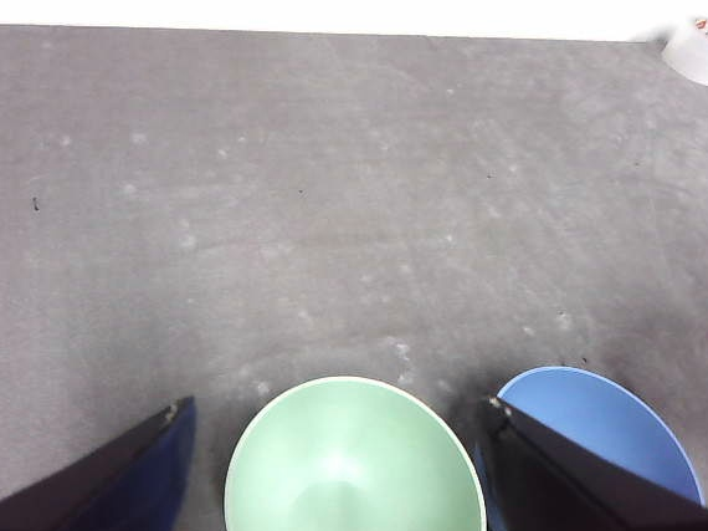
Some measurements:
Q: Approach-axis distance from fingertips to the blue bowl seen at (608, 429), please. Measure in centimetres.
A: The blue bowl seen at (608, 429): 24.8 centimetres.
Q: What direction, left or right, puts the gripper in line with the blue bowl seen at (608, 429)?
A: The blue bowl seen at (608, 429)? right.
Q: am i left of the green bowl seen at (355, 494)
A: yes
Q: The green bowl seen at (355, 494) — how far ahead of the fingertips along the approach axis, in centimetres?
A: 19.9 centimetres or so.
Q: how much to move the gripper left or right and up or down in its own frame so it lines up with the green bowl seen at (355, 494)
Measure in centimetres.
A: The gripper should go 1.3 centimetres to the right and 18.7 centimetres down.
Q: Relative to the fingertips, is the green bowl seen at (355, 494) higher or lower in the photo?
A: The green bowl seen at (355, 494) is lower in the photo.
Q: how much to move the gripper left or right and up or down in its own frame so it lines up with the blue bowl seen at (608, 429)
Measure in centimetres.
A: Aligning the claw with the blue bowl seen at (608, 429) in gripper coordinates takes 20.2 centimetres to the right and 16.8 centimetres down.
